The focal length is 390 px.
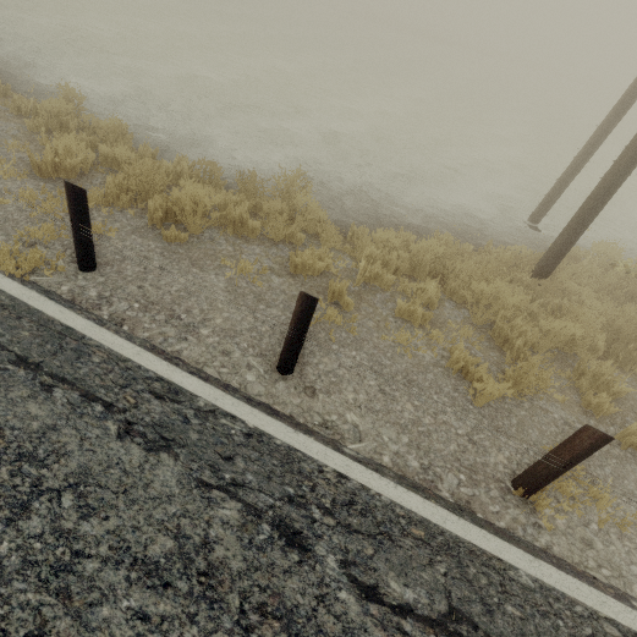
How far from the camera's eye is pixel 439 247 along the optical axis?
647 centimetres

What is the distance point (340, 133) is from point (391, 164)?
2197mm

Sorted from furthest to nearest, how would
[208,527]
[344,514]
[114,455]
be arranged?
[344,514] > [114,455] > [208,527]

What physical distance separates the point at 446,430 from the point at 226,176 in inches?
243

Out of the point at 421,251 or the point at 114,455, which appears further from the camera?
the point at 421,251

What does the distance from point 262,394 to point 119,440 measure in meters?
1.30

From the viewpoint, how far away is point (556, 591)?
2.98 m

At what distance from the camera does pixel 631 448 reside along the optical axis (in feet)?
15.2

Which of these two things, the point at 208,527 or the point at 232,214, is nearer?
the point at 208,527

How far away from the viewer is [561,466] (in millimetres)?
3343

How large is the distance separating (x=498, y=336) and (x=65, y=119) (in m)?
7.83

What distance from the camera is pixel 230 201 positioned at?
595 cm

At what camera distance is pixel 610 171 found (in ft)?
19.8

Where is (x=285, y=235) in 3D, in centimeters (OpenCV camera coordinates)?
(-53, -127, 599)

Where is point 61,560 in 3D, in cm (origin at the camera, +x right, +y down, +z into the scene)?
(-151, 142, 217)

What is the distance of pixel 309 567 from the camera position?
2560 mm

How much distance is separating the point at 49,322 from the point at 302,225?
3864 mm

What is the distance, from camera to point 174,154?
776 centimetres

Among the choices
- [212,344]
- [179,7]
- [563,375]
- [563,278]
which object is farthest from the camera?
[179,7]

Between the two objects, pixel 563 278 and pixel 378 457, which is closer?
pixel 378 457

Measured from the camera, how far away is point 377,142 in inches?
491

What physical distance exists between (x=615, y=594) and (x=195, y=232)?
5.71m
